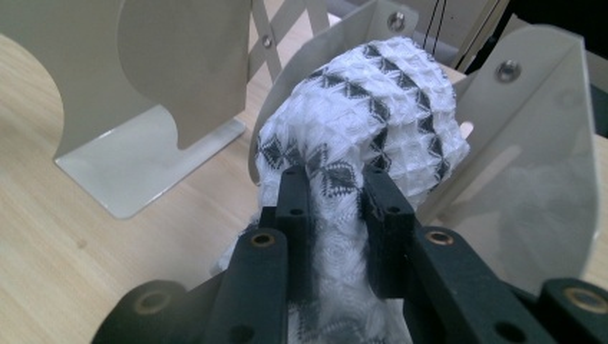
Query: Depth estimate for the cloth at column 373, row 108, please. Use a full sentence.
Result: Seen from the camera, the cloth at column 373, row 108 lies at a depth of 9.7 cm.
Query: Give the depth of the point at column 59, row 49 relative to the camera. Use a full sentence.
Result: The point at column 59, row 49 lies at roughly 20.9 cm from the camera.
Query: How far away from the viewer does the point at column 407, row 146 sit? Use a full sentence.
Result: The depth of the point at column 407, row 146 is 10.8 cm.
Query: If you measured straight from the point at column 429, row 33 to the cloth at column 373, row 108 with a ruler, what would you get? Use a full sentence.
Result: The estimated distance from the cloth at column 373, row 108 to the point at column 429, row 33 is 152.0 cm.
Query: Distance from the point at column 407, row 146 to the point at column 316, row 142? Use a full sentence.
Result: The estimated distance from the point at column 407, row 146 to the point at column 316, row 142 is 3.5 cm.
Query: How much farther than the point at column 316, row 142 is the point at column 429, row 33 from the camera? Use a full sentence.
Result: The point at column 429, row 33 is farther from the camera than the point at column 316, row 142 by 129.0 cm.
Query: Determine the distance from the point at column 59, row 49 to the point at column 171, row 45. Use a full sentence.
Result: distance from the point at column 59, row 49 to the point at column 171, row 45 is roughly 10.0 cm
